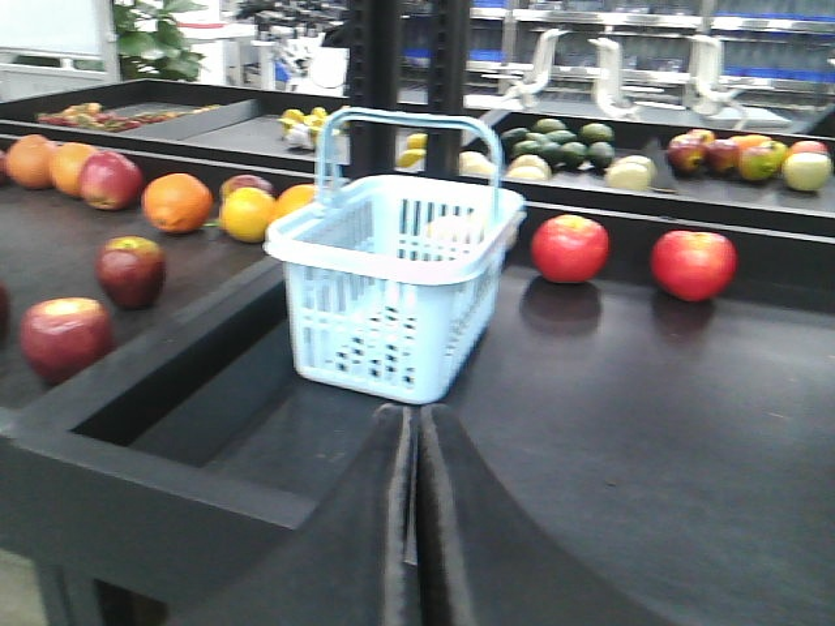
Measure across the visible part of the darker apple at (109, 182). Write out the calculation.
True span ~ 9.6 cm
Endpoints: (97, 207), (123, 156)
Span in the image = sqrt((123 - 97)**2 + (207 - 156)**2) = 57 px
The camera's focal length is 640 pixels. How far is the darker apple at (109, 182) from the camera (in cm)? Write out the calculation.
Depth = focal length * true span / span in the image = 640 * 9.6 / 57 = 107.8 cm
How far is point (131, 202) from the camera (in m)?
1.122
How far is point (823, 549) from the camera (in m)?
0.463
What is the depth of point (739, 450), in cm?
56.5
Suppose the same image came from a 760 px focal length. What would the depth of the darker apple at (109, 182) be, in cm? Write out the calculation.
Depth = focal length * true span / span in the image = 760 * 9.6 / 57 = 128.0 cm
